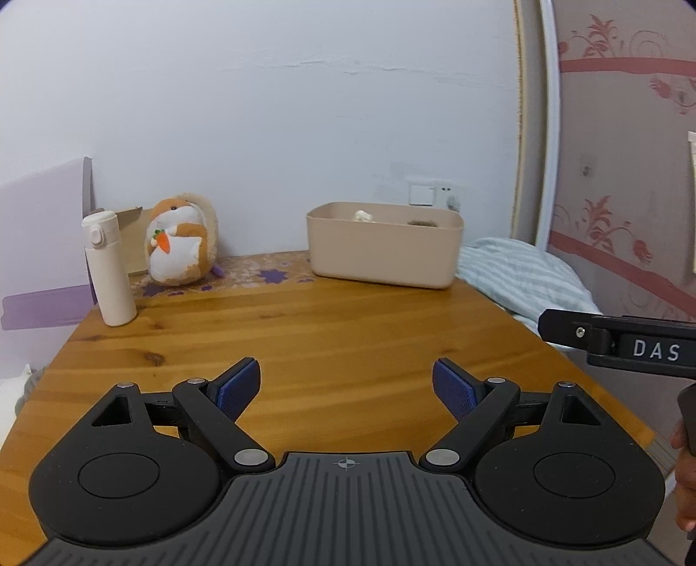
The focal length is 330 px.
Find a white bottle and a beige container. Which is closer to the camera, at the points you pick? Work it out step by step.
White bottle: at (109, 270), depth: about 39.5 cm
Beige container: at (383, 253), depth: about 56.0 cm
Comparison: 39.5 < 56.0
Closer: white bottle
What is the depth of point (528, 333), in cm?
43.6
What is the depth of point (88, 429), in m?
0.057
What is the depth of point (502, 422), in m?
0.075
